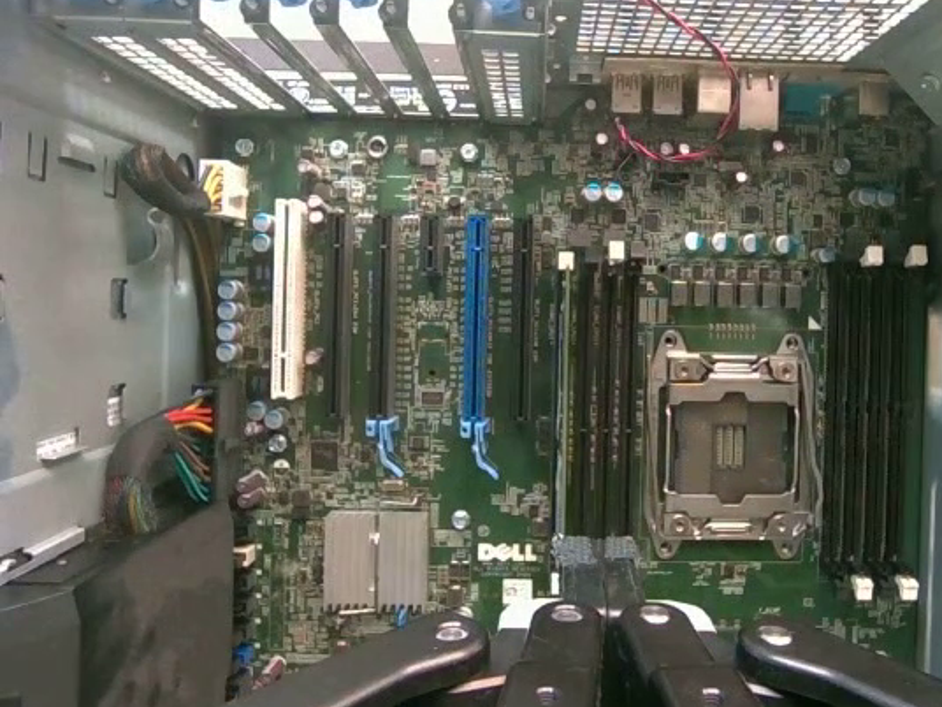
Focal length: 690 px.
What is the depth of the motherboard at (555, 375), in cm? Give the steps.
Actual span ~ 30.4 cm
Opposite edges: (243, 378), (913, 372)
Span in the image = sqrt((913 - 243)**2 + (378 - 372)**2) = 670 px
Distance = focal length * actual span / span in the image = 690 * 30.4 / 670 = 31.3 cm
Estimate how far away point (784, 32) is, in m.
0.252
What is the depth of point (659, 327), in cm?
31.5
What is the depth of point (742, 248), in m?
0.310
